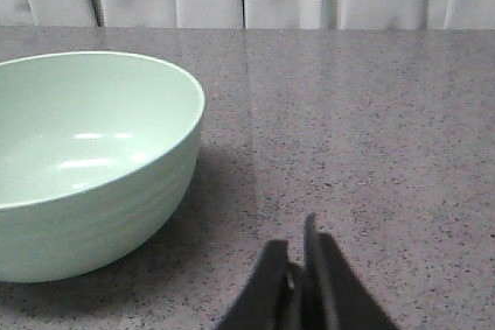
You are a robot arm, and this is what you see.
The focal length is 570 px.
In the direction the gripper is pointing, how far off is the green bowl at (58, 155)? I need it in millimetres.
314 mm.
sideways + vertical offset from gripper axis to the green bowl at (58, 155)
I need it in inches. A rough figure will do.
7 in to the left / 4 in down.
